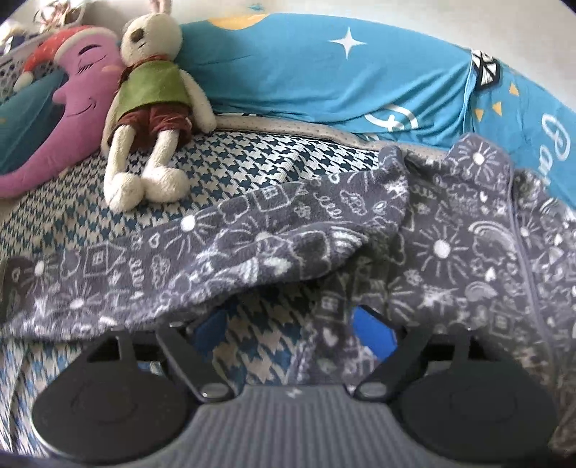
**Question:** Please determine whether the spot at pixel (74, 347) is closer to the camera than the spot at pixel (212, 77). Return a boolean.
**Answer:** true

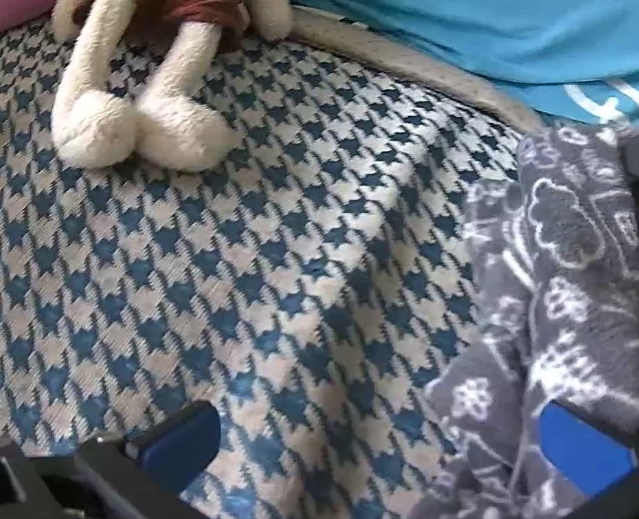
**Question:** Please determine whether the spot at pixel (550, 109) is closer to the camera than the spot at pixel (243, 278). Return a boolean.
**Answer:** false

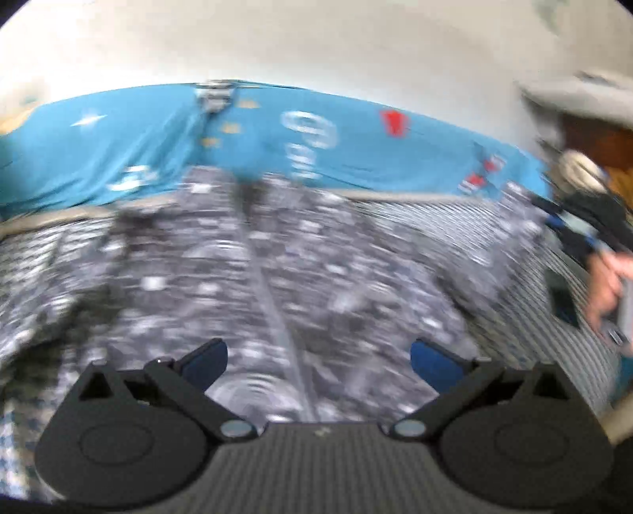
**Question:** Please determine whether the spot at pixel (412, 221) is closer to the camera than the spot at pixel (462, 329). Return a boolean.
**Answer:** false

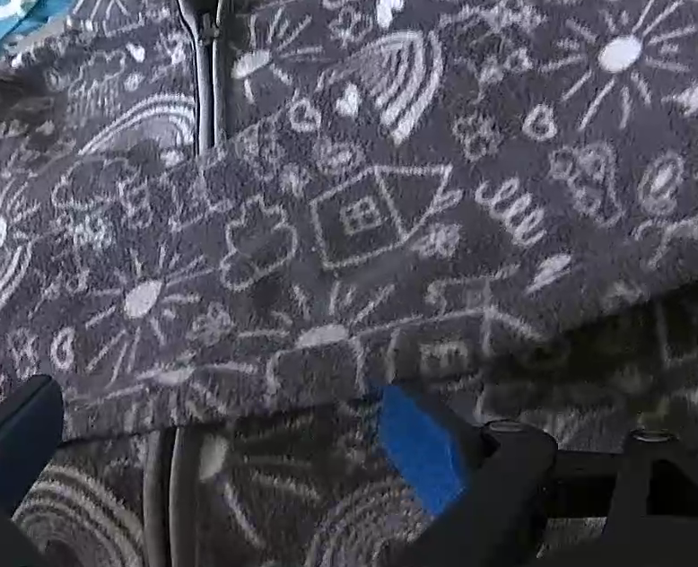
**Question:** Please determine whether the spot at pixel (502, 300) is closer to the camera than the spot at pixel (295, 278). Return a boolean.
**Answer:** true

